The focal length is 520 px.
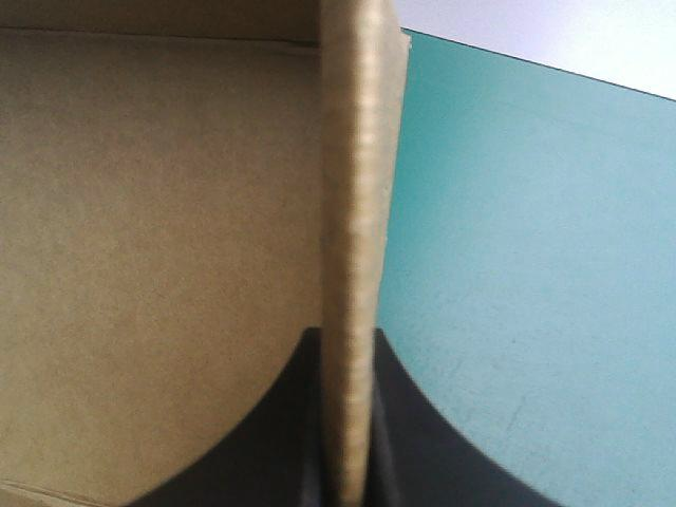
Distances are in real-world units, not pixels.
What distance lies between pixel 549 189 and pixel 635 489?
21.8 cm

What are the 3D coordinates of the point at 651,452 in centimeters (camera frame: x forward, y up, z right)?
(33.5, -14.3, 20.0)

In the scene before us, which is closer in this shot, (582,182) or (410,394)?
(410,394)

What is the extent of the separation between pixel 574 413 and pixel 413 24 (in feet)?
1.239

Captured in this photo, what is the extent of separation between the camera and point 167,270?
0.196 metres

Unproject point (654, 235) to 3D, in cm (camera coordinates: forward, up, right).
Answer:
(39.8, -0.5, 24.0)

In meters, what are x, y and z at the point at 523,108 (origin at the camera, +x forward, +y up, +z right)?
(0.463, 0.107, 0.165)

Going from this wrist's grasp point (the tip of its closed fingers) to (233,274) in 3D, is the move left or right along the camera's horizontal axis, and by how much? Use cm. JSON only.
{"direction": "left", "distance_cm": 3.9}

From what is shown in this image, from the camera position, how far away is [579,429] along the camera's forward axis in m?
0.345

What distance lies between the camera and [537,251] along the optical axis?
1.318 feet

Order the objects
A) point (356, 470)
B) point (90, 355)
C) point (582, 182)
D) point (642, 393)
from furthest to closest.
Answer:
point (582, 182), point (642, 393), point (90, 355), point (356, 470)

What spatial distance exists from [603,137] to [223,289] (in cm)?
37.6

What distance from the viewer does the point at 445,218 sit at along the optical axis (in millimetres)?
423

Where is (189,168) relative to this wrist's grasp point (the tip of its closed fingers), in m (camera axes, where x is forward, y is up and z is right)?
(0.069, 0.054, -0.055)

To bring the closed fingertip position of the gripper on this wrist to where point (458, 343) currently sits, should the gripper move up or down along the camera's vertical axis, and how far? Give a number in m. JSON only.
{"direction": "down", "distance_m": 0.051}

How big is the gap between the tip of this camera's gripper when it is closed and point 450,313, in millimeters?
280

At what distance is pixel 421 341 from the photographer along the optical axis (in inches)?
14.99

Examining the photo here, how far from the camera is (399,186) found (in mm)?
441

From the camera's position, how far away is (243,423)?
0.080 meters

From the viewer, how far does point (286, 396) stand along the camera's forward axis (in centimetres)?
8.8

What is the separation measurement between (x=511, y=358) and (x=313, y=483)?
33.5 centimetres

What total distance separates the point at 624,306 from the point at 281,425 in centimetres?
36.8

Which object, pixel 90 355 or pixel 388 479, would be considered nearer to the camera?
pixel 388 479

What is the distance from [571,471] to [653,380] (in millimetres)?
84

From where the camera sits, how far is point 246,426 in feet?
0.259

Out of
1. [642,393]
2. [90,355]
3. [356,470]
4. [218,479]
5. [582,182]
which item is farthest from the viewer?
[582,182]
